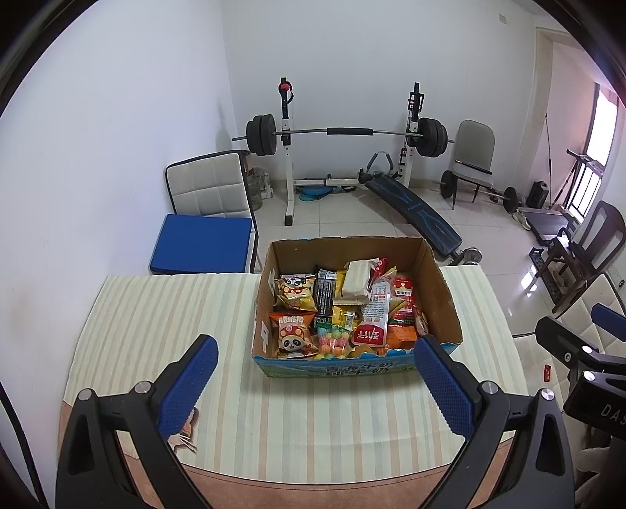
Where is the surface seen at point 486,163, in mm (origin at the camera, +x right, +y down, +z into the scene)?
(1576, -925, 1639)

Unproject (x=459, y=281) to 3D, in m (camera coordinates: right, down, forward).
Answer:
(0.374, 0.046, 0.536)

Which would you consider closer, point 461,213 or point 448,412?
point 448,412

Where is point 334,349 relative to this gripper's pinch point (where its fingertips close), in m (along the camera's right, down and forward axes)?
(0.035, 0.114, 0.271)

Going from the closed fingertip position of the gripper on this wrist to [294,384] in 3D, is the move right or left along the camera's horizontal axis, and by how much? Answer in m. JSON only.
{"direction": "left", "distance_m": 0.036}

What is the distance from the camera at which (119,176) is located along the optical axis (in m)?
0.626

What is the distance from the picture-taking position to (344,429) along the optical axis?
0.336 metres

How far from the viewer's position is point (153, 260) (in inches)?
34.23

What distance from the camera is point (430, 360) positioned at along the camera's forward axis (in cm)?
9.0

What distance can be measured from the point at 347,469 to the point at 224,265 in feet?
2.724

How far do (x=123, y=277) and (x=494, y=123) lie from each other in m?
2.887

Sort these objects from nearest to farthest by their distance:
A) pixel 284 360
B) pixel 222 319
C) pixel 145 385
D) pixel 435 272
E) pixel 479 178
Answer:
pixel 145 385 → pixel 284 360 → pixel 435 272 → pixel 222 319 → pixel 479 178

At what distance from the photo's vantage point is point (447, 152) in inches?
74.43

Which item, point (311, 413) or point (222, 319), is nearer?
point (311, 413)

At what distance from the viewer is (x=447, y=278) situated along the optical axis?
0.545m

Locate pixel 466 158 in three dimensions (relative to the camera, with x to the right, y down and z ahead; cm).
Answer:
(139.9, -96.9, 173.1)

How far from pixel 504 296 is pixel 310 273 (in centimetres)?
153.3

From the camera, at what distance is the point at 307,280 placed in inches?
18.75

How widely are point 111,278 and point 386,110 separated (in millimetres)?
2131

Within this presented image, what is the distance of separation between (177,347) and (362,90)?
6.690ft

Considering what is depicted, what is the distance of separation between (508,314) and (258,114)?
2450mm

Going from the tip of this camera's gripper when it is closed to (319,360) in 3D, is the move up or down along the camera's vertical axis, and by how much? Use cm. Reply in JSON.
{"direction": "down", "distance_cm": 10.4}

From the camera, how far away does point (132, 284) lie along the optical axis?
1.863 feet

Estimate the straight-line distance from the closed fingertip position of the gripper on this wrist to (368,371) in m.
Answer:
0.303

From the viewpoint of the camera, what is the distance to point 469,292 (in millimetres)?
510

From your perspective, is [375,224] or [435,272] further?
[375,224]

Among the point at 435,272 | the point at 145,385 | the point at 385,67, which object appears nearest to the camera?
the point at 145,385
